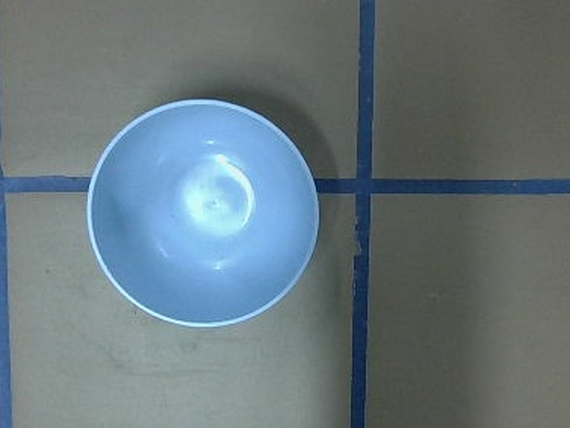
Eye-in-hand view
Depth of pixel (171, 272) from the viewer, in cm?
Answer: around 45.9 cm
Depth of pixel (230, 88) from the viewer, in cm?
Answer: around 46.0 cm
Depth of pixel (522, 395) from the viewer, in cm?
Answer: around 48.3 cm
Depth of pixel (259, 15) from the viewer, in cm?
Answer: around 45.2 cm
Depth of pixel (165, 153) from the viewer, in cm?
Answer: around 45.0 cm
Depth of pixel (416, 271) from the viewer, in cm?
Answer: around 47.3 cm
